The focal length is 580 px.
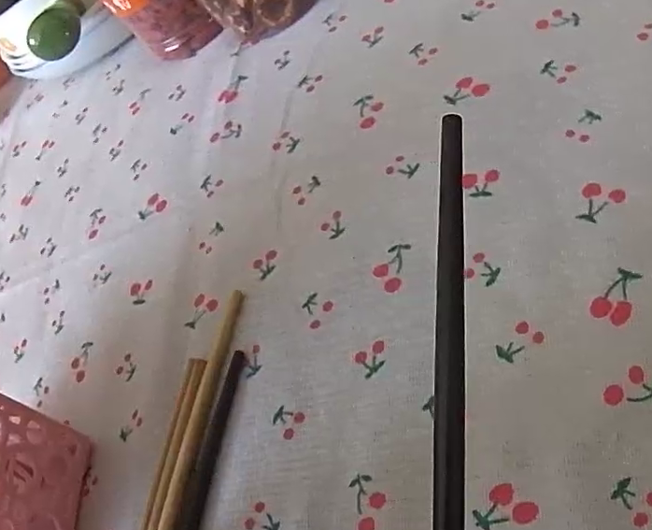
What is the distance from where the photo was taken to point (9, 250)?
1.235ft

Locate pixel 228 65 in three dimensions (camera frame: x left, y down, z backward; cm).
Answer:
(5.2, -10.3, -34.6)

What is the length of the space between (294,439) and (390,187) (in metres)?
0.095

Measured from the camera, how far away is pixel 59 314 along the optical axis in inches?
12.57

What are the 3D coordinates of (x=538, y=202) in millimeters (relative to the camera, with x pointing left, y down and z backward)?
(-66, -21, -211)

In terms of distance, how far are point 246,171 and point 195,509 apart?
0.141m

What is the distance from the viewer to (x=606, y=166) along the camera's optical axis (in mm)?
205

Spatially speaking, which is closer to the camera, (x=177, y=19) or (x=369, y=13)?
(x=369, y=13)

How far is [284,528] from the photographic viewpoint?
20.0 centimetres

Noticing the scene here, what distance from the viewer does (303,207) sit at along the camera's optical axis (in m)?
0.265

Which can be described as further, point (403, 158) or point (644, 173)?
point (403, 158)

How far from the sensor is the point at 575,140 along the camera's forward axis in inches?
8.51

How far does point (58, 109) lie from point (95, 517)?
0.286 m

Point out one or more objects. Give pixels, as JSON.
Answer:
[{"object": "black chopstick", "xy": [450, 327]}]

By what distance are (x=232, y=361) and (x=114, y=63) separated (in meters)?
0.265

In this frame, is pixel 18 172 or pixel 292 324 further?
pixel 18 172

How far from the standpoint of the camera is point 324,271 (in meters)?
0.242

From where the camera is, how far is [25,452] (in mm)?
236
